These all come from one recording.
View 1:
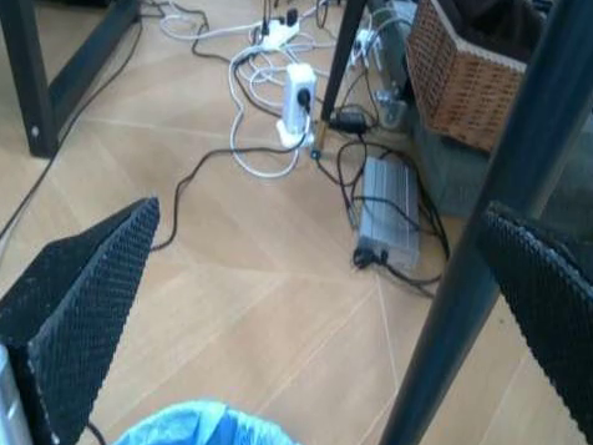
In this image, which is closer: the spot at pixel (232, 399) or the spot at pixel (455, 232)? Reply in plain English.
The spot at pixel (232, 399), it seems.
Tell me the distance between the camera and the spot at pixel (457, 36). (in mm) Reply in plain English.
Looks like 921 millimetres.
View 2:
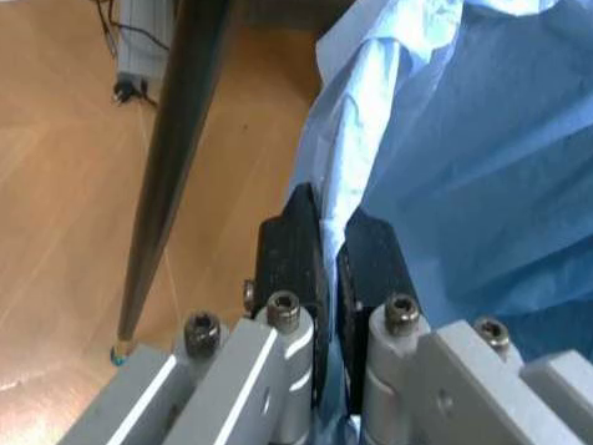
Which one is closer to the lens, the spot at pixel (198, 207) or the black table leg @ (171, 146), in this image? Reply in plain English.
The black table leg @ (171, 146) is nearer the lens.
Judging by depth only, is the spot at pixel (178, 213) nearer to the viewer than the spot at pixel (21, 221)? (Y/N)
N
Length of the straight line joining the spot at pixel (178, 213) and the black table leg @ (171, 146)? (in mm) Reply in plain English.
About 563 millimetres apart.
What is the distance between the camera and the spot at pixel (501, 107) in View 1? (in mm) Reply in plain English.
Roughly 987 millimetres from the viewpoint.
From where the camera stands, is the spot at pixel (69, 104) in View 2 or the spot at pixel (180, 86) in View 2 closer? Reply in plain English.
The spot at pixel (180, 86) in View 2 is closest.
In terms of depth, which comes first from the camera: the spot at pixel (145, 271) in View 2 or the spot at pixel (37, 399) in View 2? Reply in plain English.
The spot at pixel (145, 271) in View 2, it seems.
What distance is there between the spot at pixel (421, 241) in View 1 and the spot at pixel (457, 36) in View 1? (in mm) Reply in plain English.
Straight line: 366 millimetres.
